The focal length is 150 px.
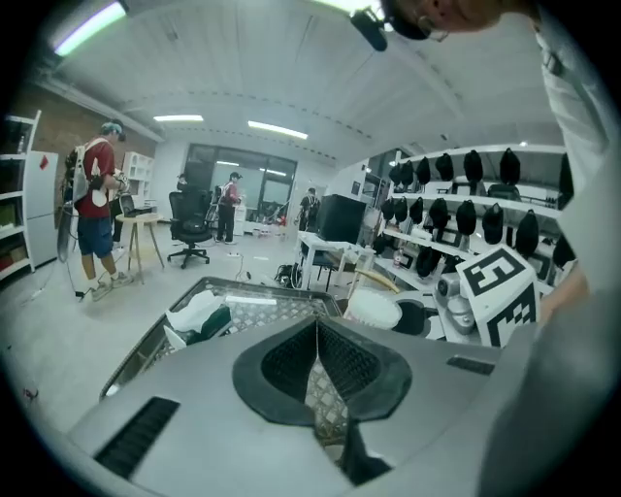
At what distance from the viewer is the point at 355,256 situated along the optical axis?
152.7cm

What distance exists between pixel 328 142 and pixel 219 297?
159.99 inches

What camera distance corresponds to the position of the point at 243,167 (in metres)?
3.95

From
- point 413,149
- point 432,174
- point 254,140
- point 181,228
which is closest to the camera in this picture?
point 432,174

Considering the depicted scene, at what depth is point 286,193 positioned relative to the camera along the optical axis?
4.50 m

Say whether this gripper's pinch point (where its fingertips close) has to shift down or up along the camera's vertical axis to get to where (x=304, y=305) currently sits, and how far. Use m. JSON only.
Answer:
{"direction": "down", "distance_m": 0.197}

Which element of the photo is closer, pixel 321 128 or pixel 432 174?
pixel 432 174

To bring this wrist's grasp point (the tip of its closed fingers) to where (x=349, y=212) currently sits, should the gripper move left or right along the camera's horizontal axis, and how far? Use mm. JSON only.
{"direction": "right", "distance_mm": 363}

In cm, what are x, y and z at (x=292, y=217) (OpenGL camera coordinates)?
(-62.9, 84.6, -430.3)

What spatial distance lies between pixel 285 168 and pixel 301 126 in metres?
1.69

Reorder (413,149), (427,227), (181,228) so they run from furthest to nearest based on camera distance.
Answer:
(413,149)
(181,228)
(427,227)

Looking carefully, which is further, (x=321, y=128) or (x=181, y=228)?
(x=321, y=128)

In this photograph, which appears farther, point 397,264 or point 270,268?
point 270,268

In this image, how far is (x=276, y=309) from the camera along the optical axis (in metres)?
0.53

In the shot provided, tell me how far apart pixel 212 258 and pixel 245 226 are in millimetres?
2175

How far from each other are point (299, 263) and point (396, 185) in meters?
1.50

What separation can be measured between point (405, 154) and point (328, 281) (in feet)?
22.43

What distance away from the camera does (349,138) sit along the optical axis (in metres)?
2.83

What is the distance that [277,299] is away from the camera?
0.59m

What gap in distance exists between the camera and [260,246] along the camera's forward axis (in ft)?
10.95

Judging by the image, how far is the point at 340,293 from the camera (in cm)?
206.0

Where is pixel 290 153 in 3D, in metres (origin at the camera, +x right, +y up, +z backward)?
(-0.710, 2.850, -4.063)

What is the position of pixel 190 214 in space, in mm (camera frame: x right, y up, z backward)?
(-1863, 488, -1818)

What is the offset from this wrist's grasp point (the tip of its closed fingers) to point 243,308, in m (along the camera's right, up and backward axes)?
(-0.263, -0.172, -0.369)

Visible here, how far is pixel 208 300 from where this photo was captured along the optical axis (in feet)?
1.10

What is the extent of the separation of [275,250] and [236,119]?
328.6 centimetres

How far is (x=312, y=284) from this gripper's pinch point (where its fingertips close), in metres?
2.08
